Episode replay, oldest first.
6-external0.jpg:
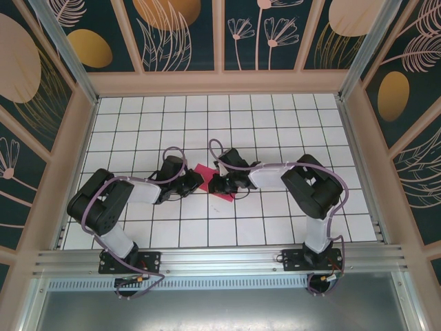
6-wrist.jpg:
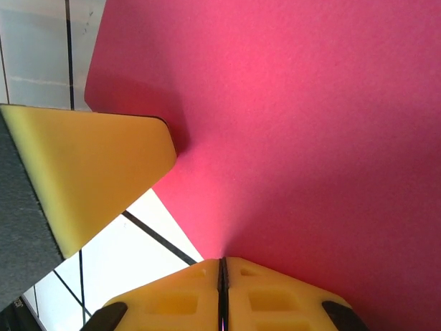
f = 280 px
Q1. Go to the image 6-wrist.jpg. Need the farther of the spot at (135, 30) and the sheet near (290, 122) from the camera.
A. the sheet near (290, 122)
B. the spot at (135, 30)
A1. B. the spot at (135, 30)

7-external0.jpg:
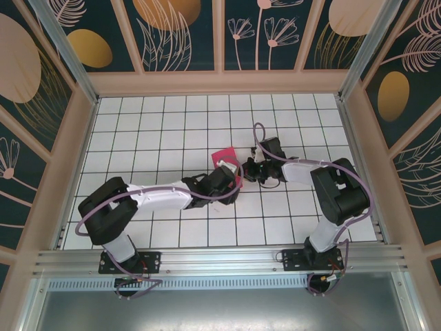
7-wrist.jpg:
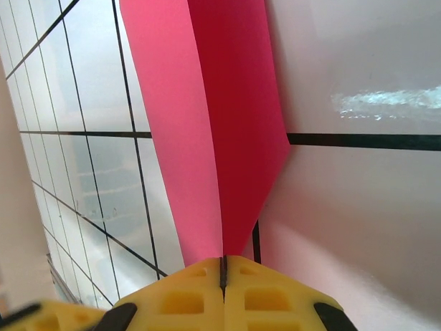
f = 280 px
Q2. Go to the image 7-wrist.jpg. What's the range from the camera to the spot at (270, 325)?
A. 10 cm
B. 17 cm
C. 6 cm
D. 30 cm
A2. C. 6 cm

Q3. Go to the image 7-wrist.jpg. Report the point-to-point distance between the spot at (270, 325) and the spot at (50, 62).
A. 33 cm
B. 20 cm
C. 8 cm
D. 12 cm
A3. A. 33 cm

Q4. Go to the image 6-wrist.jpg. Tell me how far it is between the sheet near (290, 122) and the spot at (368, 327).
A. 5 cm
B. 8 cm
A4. A. 5 cm

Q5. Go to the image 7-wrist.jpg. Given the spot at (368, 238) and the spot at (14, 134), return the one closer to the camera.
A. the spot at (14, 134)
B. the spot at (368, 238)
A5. B. the spot at (368, 238)

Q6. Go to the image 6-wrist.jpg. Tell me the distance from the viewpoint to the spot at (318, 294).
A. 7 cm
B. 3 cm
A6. A. 7 cm

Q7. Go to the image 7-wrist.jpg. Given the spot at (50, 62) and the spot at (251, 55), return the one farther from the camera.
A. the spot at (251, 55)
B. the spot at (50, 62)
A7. B. the spot at (50, 62)

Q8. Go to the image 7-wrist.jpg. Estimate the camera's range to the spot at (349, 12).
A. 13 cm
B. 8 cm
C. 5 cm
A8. B. 8 cm

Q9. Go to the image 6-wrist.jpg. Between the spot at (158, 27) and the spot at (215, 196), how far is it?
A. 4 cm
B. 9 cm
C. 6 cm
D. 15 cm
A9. C. 6 cm

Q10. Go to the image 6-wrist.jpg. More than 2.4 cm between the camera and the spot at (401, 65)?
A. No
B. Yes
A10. B. Yes

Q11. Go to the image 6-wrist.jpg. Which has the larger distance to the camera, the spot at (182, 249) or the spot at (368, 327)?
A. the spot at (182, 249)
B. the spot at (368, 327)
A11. A. the spot at (182, 249)

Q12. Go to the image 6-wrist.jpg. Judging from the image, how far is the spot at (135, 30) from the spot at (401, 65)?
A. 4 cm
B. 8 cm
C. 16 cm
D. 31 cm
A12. B. 8 cm

